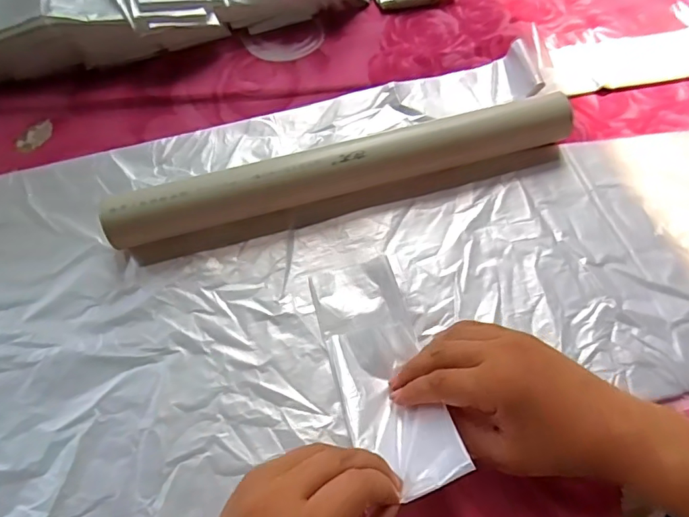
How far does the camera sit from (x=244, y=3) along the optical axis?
1.455 ft

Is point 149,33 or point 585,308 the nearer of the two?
point 585,308

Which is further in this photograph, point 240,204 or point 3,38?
point 3,38

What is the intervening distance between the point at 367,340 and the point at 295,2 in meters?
0.319

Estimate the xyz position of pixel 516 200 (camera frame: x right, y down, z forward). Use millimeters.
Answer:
(134, -45, 378)

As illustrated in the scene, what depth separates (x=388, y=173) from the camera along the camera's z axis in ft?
1.205

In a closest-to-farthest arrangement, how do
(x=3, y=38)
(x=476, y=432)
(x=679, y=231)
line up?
(x=476, y=432) → (x=679, y=231) → (x=3, y=38)

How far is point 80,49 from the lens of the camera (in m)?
0.427

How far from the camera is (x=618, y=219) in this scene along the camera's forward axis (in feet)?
1.207

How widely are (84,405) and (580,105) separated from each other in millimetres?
451

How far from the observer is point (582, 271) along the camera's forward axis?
35.3 centimetres

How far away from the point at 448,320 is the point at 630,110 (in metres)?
0.251

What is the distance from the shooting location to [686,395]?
12.45 inches

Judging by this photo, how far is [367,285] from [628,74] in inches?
11.85

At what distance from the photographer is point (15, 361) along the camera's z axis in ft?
1.095

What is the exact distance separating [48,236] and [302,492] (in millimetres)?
286

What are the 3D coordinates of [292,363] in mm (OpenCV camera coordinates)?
(-36, 72, 333)

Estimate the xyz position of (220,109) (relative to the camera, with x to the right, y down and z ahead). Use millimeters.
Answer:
(-109, -131, 426)

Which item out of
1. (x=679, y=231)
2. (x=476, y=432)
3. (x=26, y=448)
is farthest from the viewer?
(x=679, y=231)

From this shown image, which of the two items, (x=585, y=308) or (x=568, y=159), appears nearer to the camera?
(x=585, y=308)

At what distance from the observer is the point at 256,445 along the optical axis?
31.0cm

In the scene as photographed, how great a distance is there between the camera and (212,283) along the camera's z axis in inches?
14.02

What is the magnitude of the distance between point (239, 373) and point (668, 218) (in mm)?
336
